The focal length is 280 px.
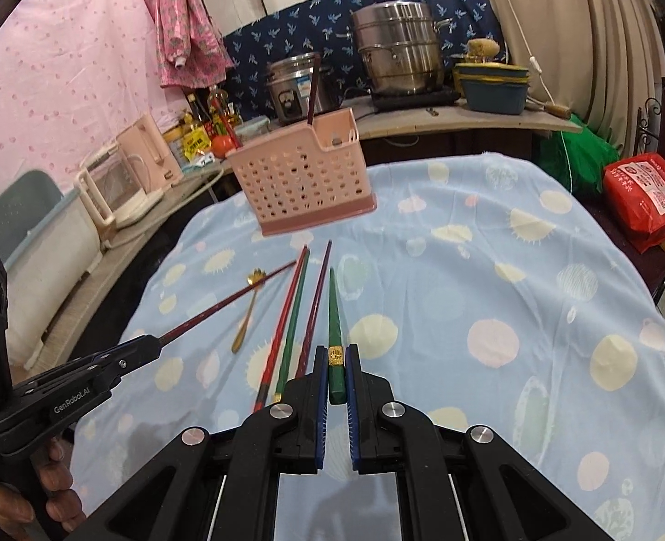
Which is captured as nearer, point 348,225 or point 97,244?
point 348,225

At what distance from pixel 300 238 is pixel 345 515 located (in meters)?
0.340

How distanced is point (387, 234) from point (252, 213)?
28.8 cm

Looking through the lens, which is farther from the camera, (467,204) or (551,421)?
(467,204)

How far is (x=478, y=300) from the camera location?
239 millimetres

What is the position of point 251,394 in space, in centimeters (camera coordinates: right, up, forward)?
(-7.6, -11.3, 23.8)

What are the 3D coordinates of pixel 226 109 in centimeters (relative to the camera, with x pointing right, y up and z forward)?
(-42.9, 65.4, 97.0)

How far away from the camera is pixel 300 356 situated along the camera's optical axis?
0.254 meters

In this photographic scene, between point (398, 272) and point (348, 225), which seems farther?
point (348, 225)

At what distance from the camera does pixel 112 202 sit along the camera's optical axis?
0.700 metres

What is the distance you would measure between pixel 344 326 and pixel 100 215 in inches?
27.49

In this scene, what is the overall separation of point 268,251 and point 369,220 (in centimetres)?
15.0

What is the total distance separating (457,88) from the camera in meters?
0.810

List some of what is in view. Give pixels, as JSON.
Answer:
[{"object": "green chopstick", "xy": [335, 326]}]

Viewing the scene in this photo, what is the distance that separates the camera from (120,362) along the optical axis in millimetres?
139

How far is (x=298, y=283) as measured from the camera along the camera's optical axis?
33.3 cm

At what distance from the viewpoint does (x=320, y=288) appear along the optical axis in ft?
1.034

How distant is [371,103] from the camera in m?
0.952
